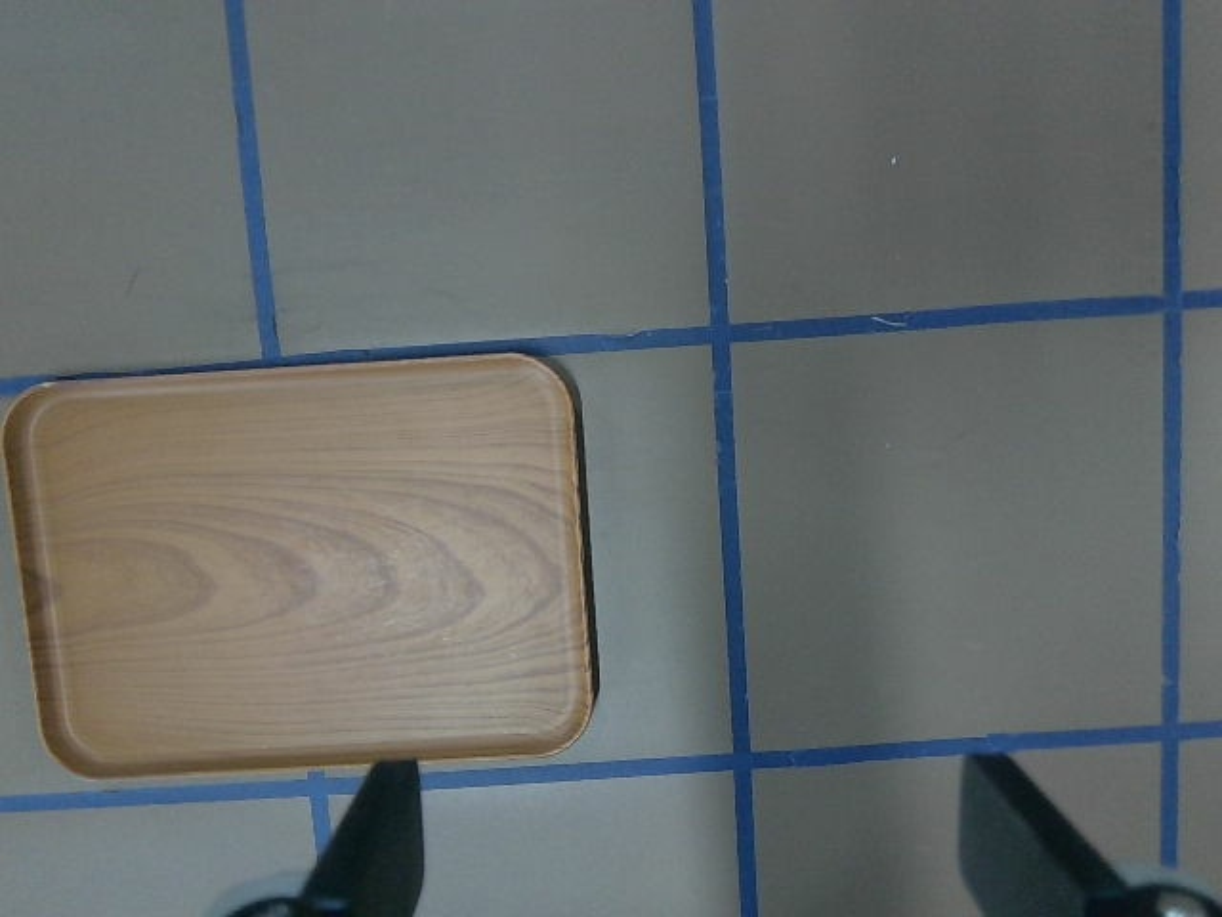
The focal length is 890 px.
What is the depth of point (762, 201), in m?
0.471
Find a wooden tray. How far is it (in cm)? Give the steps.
Pixel: (316, 564)
Edges: (23, 583), (582, 551)
Span in the image = √((582 − 23)² + (583 − 551)²) = 560 px
Physical span ≈ 31.1 cm
Distance = focal length × physical span / span in the image = 890 × 31.1 / 560 = 49.4 cm
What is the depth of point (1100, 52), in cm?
46.2
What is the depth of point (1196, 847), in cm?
50.9
